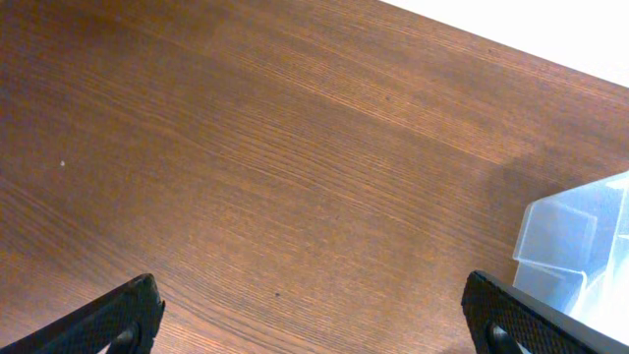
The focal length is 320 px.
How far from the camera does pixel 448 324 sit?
32.2 centimetres

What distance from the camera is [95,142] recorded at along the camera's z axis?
350 mm

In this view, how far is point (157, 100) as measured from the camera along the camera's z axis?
0.360 m

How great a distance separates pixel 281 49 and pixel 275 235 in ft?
0.707

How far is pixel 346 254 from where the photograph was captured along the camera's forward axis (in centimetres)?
33.3

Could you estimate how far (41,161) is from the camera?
13.55 inches

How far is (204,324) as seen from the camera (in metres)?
0.317

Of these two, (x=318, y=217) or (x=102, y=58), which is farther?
(x=102, y=58)

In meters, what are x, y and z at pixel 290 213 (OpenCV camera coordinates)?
(-0.027, 0.038, 0.339)

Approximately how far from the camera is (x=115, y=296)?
77 mm

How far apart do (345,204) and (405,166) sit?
0.259 ft

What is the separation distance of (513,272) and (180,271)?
348 mm

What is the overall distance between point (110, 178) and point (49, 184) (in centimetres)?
6.5

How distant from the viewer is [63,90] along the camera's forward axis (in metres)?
0.360

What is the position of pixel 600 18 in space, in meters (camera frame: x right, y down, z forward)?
(0.277, -0.155, 0.308)

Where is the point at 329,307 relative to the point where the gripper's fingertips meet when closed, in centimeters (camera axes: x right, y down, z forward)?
(1.5, 9.8, 22.7)

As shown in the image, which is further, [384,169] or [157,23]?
[157,23]

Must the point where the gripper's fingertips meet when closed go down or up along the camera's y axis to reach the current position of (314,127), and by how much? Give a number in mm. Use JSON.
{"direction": "up", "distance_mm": 90}

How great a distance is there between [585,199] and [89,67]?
1.714 feet

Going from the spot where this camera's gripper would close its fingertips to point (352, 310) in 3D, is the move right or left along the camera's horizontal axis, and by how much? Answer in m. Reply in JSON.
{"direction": "right", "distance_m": 0.038}

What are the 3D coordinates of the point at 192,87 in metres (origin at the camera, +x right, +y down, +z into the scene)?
(-0.141, -0.104, 0.364)

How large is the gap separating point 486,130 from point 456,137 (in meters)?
0.036

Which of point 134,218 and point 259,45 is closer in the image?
point 134,218

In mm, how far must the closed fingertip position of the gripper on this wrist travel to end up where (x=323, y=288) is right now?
244

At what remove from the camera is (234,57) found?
0.372 m
